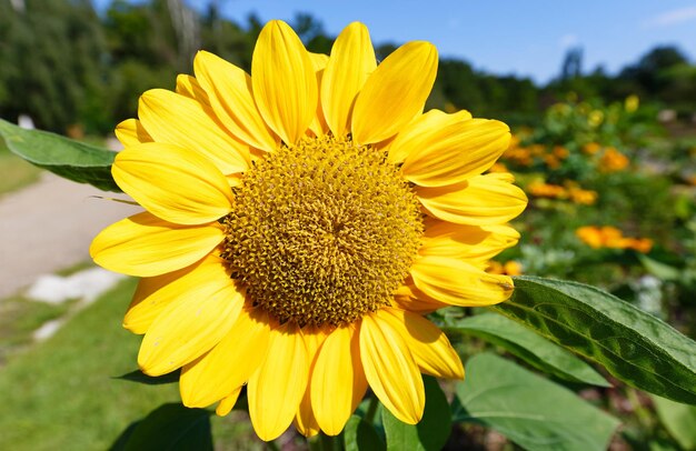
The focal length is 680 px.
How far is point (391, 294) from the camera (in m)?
0.278
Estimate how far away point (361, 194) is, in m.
0.281
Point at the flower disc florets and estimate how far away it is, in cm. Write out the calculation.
Location: (321, 232)
Endpoints: (230, 266), (415, 197)
Span in pixels = sqrt((415 - 230)^2 + (266 - 197)^2) = 197 px
Real span: about 8.0 cm
Distance from the camera = focal length * real span / span in pixels = 680 * 8.0 / 197 = 27.6 cm
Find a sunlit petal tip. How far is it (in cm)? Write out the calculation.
Location: (152, 246)
Endpoints: (89, 250), (224, 238)
Span in pixels = sqrt((224 - 89)^2 + (250 - 238)^2) = 136 px
Real span: about 5.1 cm
Distance from the camera = focal length * real span / span in pixels = 680 * 5.1 / 136 = 25.5 cm
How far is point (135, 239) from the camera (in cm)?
25.5
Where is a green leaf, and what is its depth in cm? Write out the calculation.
Location: (529, 348)
Endpoints: (458, 320), (609, 384)
Span in pixels = sqrt((609 - 458)^2 + (384 - 320)^2) = 164 px
Real span: about 7.5 cm
Distance from the camera = focal length * real span / span in pixels = 680 * 7.5 / 164 = 31.1 cm
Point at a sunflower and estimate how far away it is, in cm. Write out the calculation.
Location: (307, 228)
Endpoints: (140, 348), (497, 121)
Span in pixels = sqrt((497 - 140)^2 + (348 - 121)^2) = 423 px
Real span: about 17.1 cm
Distance from the camera = focal length * real span / span in pixels = 680 * 17.1 / 423 = 27.5 cm
